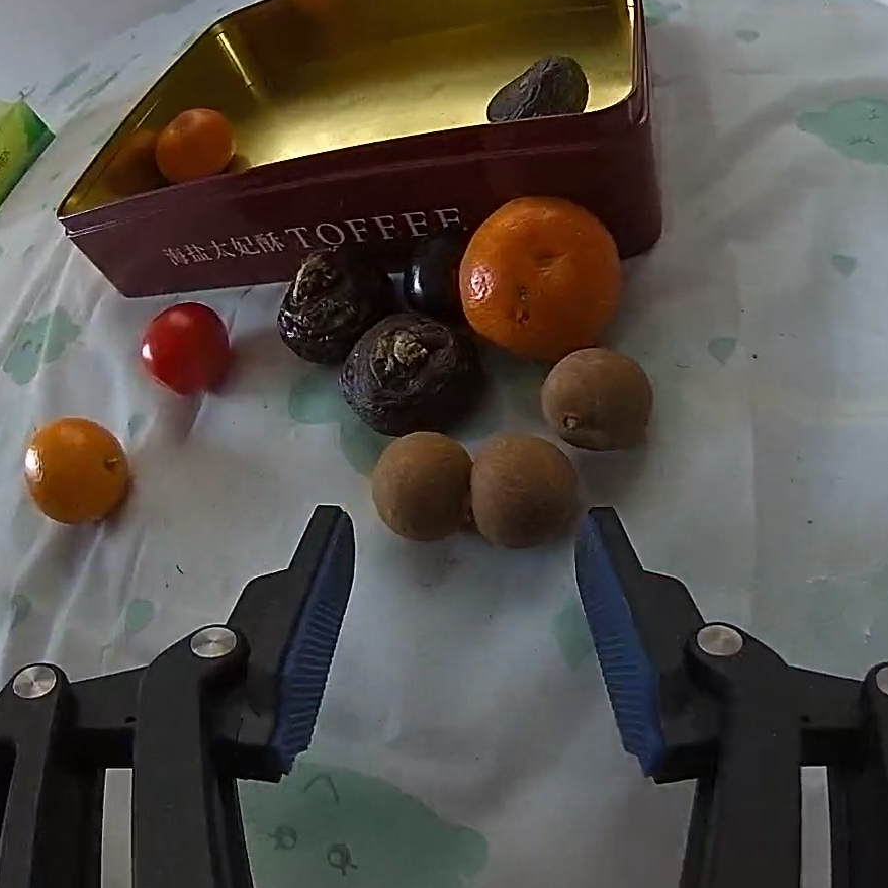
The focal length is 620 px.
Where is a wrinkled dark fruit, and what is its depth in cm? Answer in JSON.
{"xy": [413, 372], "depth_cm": 15.5}
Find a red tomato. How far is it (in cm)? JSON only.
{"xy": [182, 349], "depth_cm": 18.5}
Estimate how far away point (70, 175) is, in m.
0.377
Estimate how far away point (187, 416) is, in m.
0.196
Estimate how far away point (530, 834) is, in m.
0.101
